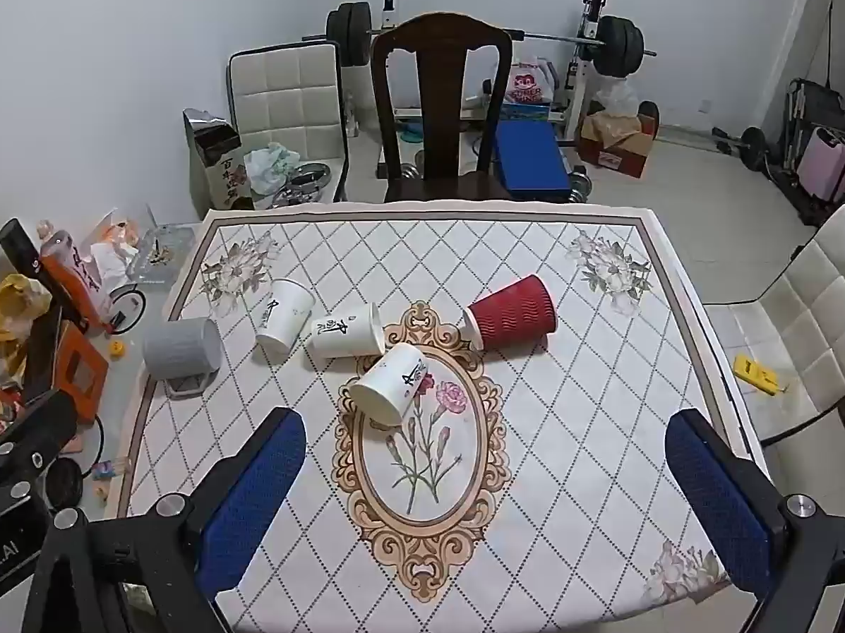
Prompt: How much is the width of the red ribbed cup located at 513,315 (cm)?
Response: I'd estimate 7.4 cm.

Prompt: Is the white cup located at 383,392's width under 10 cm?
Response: yes

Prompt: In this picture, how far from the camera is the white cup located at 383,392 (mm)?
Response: Around 470 mm.

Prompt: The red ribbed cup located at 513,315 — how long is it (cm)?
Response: It's about 11.6 cm long.

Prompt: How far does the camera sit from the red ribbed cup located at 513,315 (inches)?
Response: Maybe 22.2 in.

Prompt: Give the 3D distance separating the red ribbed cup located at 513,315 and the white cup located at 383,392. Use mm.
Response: Approximately 195 mm.

